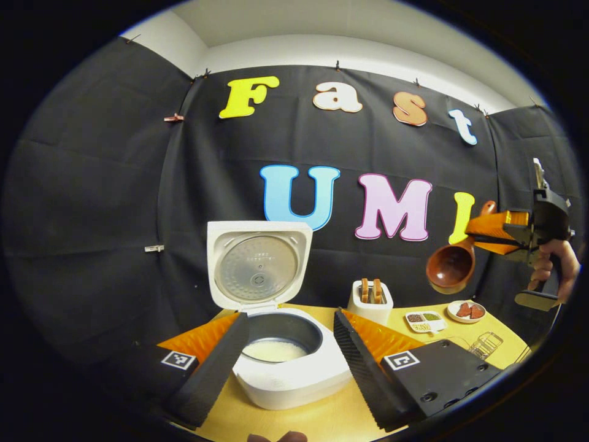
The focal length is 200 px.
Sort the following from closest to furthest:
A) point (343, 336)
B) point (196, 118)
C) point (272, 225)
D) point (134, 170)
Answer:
point (343, 336) → point (272, 225) → point (134, 170) → point (196, 118)

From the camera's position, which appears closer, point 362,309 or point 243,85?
point 362,309

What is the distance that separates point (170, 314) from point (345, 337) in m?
1.027

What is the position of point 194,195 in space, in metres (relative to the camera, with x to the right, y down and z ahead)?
(-0.460, -0.136, 0.817)

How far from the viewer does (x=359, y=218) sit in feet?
2.526

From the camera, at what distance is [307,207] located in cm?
78.9

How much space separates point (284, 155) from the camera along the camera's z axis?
2.584 ft

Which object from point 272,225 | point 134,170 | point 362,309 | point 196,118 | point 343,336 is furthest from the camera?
point 196,118

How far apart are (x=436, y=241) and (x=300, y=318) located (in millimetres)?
730

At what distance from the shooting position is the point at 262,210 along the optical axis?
806 millimetres

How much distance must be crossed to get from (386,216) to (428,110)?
725 mm

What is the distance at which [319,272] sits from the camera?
79.3 cm

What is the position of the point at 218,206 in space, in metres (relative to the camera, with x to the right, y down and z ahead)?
(-0.335, -0.073, 0.813)

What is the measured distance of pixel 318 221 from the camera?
2.578ft

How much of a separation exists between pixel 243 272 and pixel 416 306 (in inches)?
34.35

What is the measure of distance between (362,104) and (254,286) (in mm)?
958

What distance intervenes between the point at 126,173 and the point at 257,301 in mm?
771

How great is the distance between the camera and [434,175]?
72.1 centimetres

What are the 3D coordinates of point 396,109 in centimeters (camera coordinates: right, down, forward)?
(50.1, -62.0, 72.0)

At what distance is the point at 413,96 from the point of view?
2.290 feet

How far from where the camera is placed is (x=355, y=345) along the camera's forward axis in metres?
0.087

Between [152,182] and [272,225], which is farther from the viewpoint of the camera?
[152,182]
